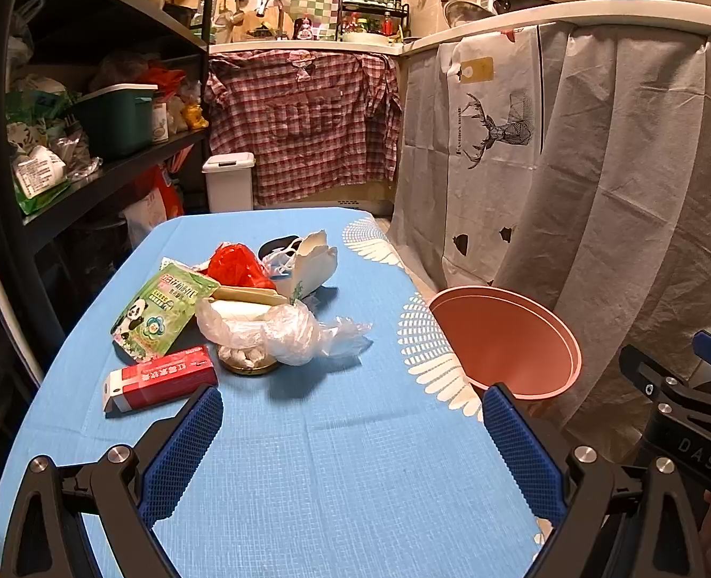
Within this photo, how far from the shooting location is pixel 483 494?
201 millimetres

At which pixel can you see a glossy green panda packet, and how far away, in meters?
[162, 308], 0.306 meters

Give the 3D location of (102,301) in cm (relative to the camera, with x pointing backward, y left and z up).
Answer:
(-36.6, 36.1, -1.7)

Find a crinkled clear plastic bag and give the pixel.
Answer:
[279,332]

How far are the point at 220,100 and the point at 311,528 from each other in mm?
1371

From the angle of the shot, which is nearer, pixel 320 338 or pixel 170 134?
pixel 320 338

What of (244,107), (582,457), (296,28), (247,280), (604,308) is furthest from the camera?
(296,28)

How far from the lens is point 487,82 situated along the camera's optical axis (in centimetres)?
57.9

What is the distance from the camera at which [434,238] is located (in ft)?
3.338

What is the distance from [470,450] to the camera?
9.33 inches

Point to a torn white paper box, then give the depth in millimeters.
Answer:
[314, 266], 375 millimeters

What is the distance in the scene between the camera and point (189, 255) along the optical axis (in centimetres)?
49.6

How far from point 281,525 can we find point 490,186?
73.2 cm

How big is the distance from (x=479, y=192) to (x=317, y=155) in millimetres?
828

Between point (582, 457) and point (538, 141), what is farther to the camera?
point (538, 141)

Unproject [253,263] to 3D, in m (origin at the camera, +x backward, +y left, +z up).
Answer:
(-0.363, 0.117, 0.029)

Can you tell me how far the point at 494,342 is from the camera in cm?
55.5

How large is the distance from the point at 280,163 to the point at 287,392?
121.5cm

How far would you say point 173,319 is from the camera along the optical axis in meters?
0.300

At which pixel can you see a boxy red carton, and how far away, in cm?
[162, 380], 24.5 cm

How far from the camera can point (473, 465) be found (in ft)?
0.736
